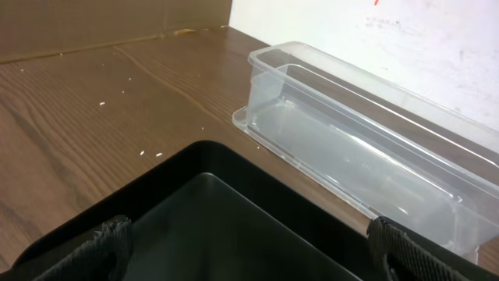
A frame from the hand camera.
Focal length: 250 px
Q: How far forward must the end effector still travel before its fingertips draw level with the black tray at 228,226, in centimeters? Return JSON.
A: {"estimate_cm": 10.8}
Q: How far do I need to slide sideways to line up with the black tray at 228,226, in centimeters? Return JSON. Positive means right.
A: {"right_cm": -2.1}
